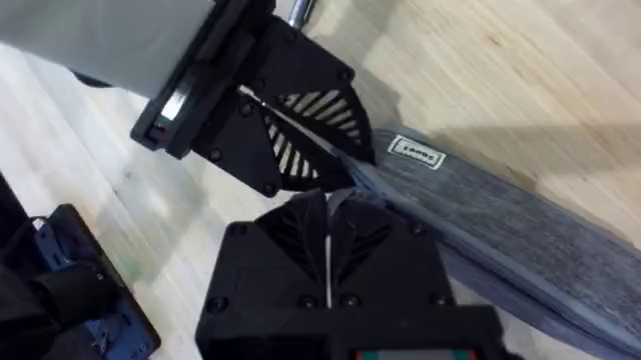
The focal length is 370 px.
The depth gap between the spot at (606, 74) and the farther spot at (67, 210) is 169 millimeters.
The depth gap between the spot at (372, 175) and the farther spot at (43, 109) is 217 millimeters.
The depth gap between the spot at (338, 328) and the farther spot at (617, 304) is 90 millimeters.
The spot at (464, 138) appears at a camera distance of 288 millimeters.
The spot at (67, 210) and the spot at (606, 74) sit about 534 millimeters from each other.
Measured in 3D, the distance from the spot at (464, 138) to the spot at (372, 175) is 108 millimeters.
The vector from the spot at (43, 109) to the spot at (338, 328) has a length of 497 millimeters.
